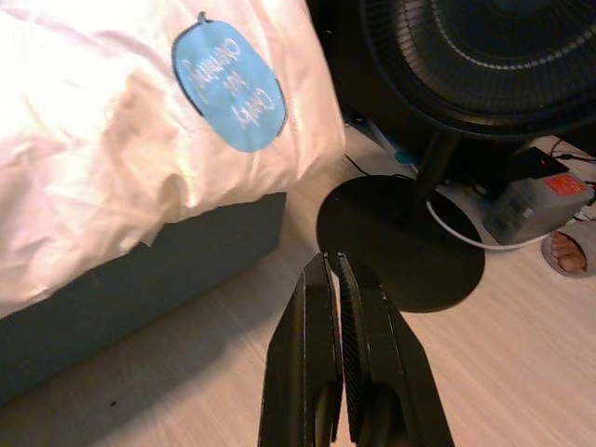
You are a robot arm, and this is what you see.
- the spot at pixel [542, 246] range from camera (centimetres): 80
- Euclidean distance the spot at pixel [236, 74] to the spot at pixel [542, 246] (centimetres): 79
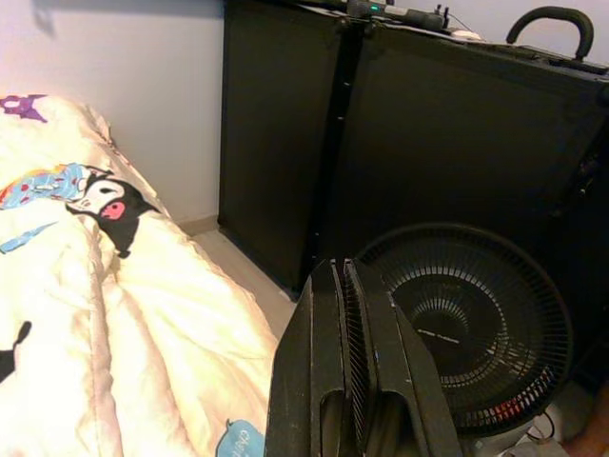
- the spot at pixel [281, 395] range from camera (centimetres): 7
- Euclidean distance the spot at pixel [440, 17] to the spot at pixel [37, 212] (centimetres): 85
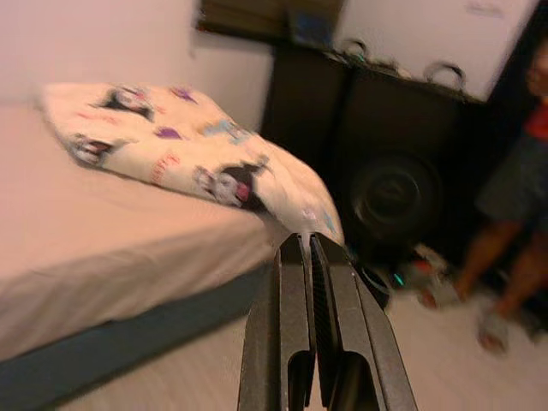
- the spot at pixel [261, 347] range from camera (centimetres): 7
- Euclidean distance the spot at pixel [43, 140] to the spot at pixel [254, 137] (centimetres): 63
